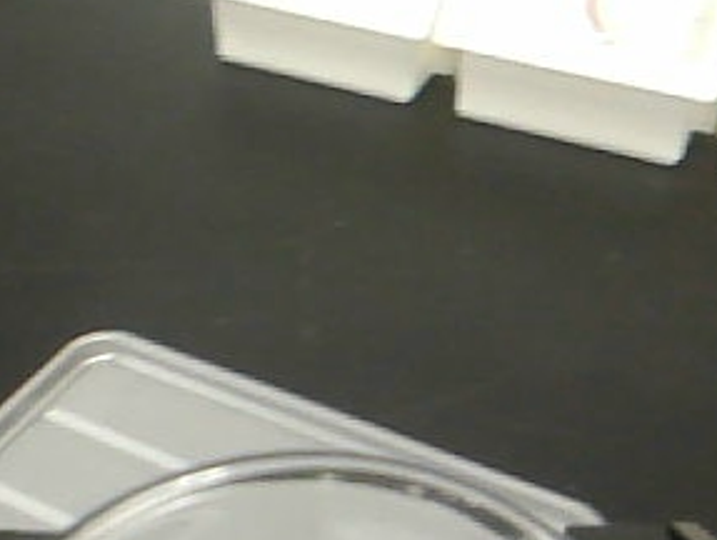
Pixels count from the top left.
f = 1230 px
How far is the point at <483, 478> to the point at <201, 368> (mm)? About 127 millimetres.
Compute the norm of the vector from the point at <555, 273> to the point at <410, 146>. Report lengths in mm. Approximately 133 millimetres.
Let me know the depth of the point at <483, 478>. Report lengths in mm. Somewhere near 466 millimetres.
